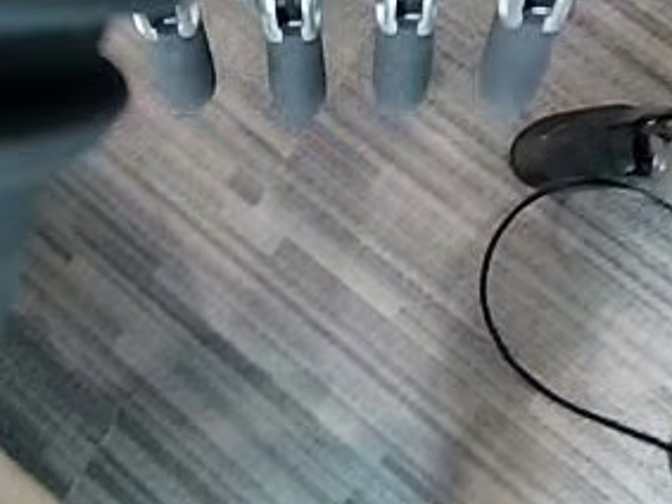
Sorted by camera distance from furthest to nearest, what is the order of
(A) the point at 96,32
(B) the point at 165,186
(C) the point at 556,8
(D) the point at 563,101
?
(B) the point at 165,186 → (D) the point at 563,101 → (C) the point at 556,8 → (A) the point at 96,32

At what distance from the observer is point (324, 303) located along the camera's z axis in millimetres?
748

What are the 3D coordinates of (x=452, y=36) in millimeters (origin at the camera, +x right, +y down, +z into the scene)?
(105, -195, 681)

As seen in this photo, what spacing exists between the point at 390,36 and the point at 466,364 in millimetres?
595

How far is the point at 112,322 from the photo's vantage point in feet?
2.616

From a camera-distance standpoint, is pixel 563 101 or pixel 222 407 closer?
pixel 563 101

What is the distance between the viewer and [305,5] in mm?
160

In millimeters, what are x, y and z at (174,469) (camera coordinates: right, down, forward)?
(-175, 234, 811)

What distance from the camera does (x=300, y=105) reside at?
0.195 m

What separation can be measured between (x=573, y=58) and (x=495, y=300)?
0.227 metres

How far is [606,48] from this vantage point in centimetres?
65.8

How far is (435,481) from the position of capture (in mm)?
757

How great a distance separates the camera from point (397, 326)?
73.7cm

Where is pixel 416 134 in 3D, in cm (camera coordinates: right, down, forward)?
(7.5, -11.0, 70.2)

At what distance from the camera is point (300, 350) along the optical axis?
2.497 ft

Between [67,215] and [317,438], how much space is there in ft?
1.159

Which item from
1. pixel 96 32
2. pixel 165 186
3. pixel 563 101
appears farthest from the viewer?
pixel 165 186

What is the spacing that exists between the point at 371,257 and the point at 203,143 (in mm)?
204

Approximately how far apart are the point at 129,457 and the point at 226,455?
114mm

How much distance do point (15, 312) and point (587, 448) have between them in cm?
60.9

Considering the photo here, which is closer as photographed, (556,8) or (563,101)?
(556,8)

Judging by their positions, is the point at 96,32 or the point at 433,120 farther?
the point at 433,120

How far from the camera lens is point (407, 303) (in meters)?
0.732
